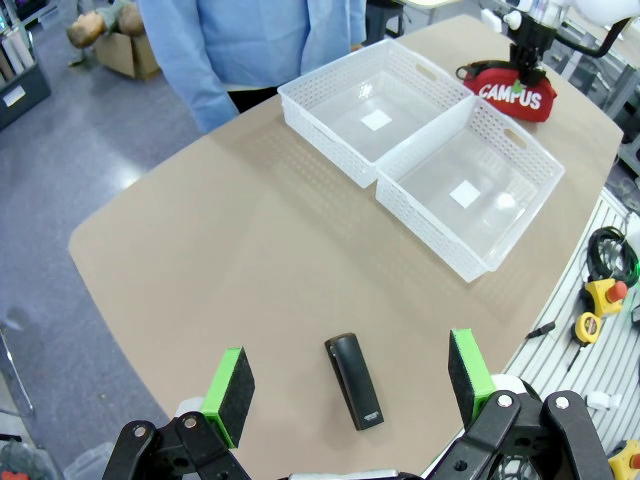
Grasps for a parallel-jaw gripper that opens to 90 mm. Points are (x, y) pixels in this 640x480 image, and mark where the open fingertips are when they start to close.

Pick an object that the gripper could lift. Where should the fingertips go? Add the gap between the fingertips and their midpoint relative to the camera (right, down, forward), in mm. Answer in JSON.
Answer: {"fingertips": [[332, 387], [372, 373]], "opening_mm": 53, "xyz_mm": [39, 165, 421]}

